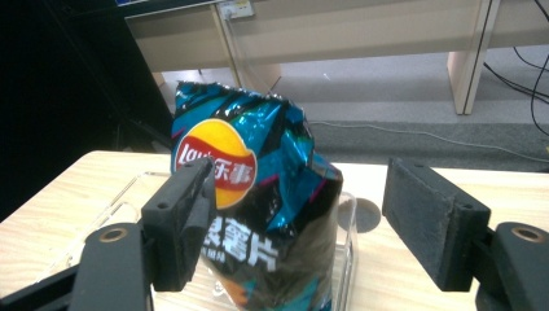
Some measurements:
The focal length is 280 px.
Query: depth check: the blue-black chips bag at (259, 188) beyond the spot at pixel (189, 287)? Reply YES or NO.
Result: NO
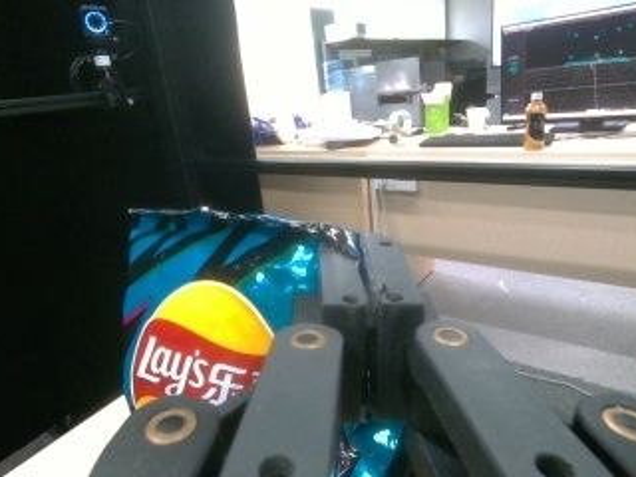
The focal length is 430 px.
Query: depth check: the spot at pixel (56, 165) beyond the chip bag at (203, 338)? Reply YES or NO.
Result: YES
